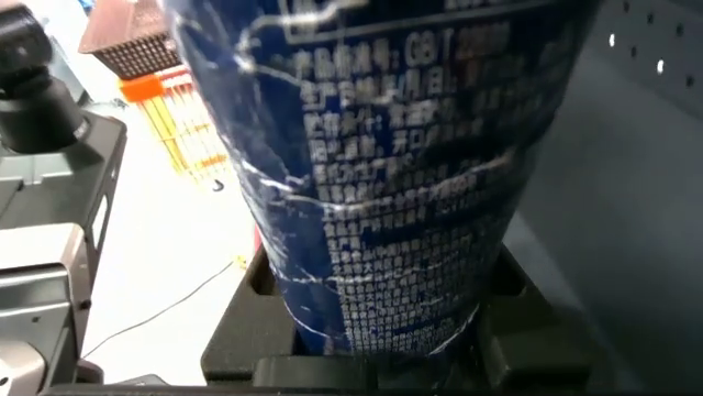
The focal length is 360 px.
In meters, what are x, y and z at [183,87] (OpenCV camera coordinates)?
(-0.335, -0.220, 0.722)

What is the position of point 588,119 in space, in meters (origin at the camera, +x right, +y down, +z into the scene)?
(0.169, -0.055, 0.253)

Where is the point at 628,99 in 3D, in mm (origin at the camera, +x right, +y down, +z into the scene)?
(199, -69, 255)

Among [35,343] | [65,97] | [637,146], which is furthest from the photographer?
[65,97]

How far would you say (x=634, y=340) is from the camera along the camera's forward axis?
0.529 ft

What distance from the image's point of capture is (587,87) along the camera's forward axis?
27.4cm

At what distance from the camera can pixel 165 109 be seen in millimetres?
745

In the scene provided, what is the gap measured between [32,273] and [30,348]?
6.8cm

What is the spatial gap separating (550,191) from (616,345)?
0.298 feet

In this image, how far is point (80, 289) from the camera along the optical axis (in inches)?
13.85

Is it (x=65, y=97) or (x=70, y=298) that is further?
(x=65, y=97)

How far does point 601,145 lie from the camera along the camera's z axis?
0.774ft

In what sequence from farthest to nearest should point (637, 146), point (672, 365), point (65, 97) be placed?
point (65, 97) → point (637, 146) → point (672, 365)

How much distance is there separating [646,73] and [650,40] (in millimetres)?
21

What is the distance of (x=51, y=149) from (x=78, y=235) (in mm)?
137

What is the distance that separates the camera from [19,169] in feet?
1.326

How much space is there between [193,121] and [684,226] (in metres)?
0.818

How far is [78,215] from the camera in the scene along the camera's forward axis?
38.1 cm

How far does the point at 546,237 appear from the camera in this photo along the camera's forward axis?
19.9 cm

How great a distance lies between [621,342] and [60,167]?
1.759 feet

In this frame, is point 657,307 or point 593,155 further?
point 593,155

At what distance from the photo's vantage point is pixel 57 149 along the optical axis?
0.424m

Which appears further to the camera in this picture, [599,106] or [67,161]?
[67,161]
